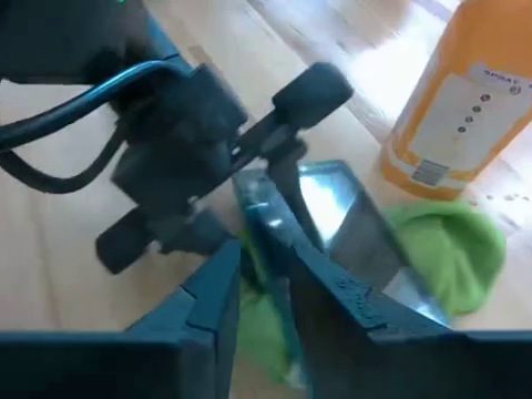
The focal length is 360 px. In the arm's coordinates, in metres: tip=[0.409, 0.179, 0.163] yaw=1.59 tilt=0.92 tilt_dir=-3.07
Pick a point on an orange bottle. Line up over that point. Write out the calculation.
Orange bottle: pixel (514, 49)
Where the gripper would land: (272, 354)
Gap right in the picture ≈ 0.140 m
Gap up in the picture ≈ 0.134 m
Picture right, in the arm's axes = (cos(yaw), sin(yaw)) = (cos(1.59), sin(1.59)) = (-0.019, 1.000)
Picture up, in the arm's axes = (-sin(yaw), cos(yaw)) = (-1.000, -0.019)
Move = gap right · picture right + gap up · picture up = 0.140 · (-0.019, 1.000) + 0.134 · (-1.000, -0.019) = (-0.137, 0.137) m
Goal = tip + move = (0.409, 0.179) + (-0.137, 0.137) = (0.272, 0.316) m
Distance to move = √((-0.137)² + 0.137²) = 0.194 m
Lined up already (within 0.02 m)? 0.194 ≥ 0.02, so no
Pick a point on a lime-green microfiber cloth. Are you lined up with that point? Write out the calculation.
Lime-green microfiber cloth: pixel (451, 238)
Where the gripper would land: (272, 354)
Gap right in the picture ≈ 0.142 m
Gap up in the picture ≈ 0.080 m
Picture right, in the arm's axes = (cos(yaw), sin(yaw)) = (cos(1.59), sin(1.59)) = (-0.019, 1.000)
Picture up, in the arm's axes = (-sin(yaw), cos(yaw)) = (-1.000, -0.019)
Move = gap right · picture right + gap up · picture up = 0.142 · (-0.019, 1.000) + 0.080 · (-1.000, -0.019) = (-0.083, 0.140) m
Goal = tip + move = (0.409, 0.179) + (-0.083, 0.140) = (0.326, 0.319) m
Distance to move = √((-0.083)² + 0.140²) = 0.163 m
Lined up (within 0.02 m)? 0.163 ≥ 0.02, so no
